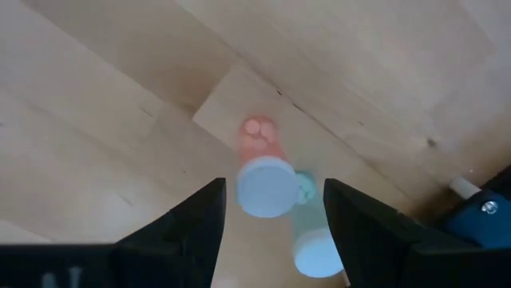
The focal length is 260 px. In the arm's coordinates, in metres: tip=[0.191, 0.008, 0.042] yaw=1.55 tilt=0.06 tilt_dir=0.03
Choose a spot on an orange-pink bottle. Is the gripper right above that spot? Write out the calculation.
Orange-pink bottle: at (267, 185)
Going straight down, the gripper lands at: (280, 185)
Offset right in the image ≈ -0.006 m
Offset up in the image ≈ 0.002 m
Image right, in the arm's axes = (cos(yaw), sin(yaw)) = (cos(1.55), sin(1.55)) = (0.021, 1.000)
Image up, in the arm's axes = (-sin(yaw), cos(yaw)) = (-1.000, 0.021)
Move = offset right × image right + offset up × image up = -0.006 × (0.021, 1.000) + 0.002 × (-1.000, 0.021) = (-0.002, -0.006) m
Target = tip + move = (0.191, 0.008) + (-0.002, -0.006) = (0.189, 0.002) m
Distance to move = √((-0.002)² + (-0.006)²) = 0.006 m
Lined up (within 0.02 m)? 0.006 < 0.02, so yes
